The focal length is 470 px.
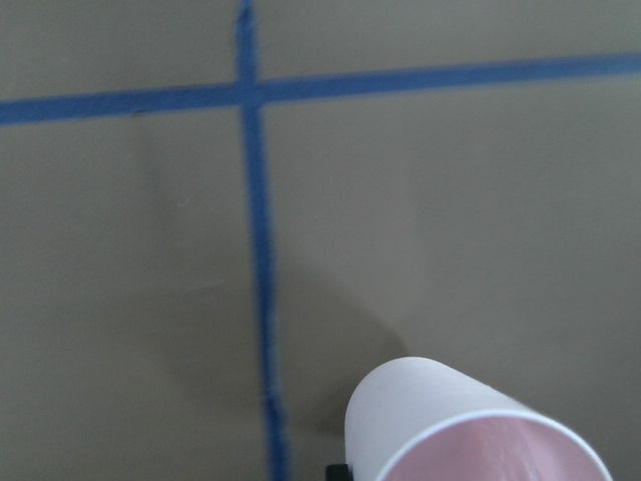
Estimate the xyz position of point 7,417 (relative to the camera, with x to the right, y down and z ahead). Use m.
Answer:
(-0.140, 0.078, 0.206)

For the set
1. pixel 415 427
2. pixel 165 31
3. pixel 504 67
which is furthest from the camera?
pixel 504 67

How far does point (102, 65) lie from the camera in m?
0.20

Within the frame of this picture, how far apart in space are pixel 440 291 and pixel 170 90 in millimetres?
158

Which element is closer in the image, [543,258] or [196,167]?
[196,167]

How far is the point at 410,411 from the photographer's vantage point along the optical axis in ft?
0.57

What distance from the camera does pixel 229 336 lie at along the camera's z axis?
0.715 feet

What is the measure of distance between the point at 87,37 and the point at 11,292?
4.55 inches

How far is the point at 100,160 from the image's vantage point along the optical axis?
0.20 metres

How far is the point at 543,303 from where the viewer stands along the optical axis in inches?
9.46

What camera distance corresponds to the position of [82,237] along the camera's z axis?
8.10 inches

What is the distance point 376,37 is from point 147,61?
104 millimetres

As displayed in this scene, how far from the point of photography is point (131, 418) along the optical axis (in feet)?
0.70

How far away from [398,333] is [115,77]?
17.5cm

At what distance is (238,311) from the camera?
0.715 feet

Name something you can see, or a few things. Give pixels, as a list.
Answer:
- cup (451, 426)

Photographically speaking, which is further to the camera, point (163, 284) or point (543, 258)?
point (543, 258)

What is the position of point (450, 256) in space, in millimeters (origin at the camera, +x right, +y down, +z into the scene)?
(64, 6, 231)
